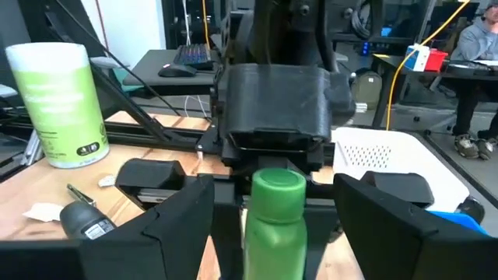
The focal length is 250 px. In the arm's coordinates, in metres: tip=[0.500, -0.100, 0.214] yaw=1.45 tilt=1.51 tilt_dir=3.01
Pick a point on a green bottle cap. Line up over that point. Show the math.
Green bottle cap: pixel (278, 183)
Where the gripper would land: (278, 183)
Offset right in the image: about 0.000 m
Offset up in the image: about -0.007 m
Image right, in the arm's axes = (cos(yaw), sin(yaw)) = (cos(1.45), sin(1.45)) = (0.121, 0.993)
Image up, in the arm's axes = (-sin(yaw), cos(yaw)) = (-0.993, 0.121)
Move = offset right * image right + offset up * image up = 0.000 * (0.121, 0.993) + (-0.007) * (-0.993, 0.121) = (0.007, -0.001) m
Target = tip + move = (0.500, -0.100) + (0.007, -0.001) = (0.507, -0.101) m
Length of the move = sqrt(0.007^2 + (-0.001)^2) = 0.007 m
Lined up already (within 0.02 m)? 0.007 < 0.02, so yes
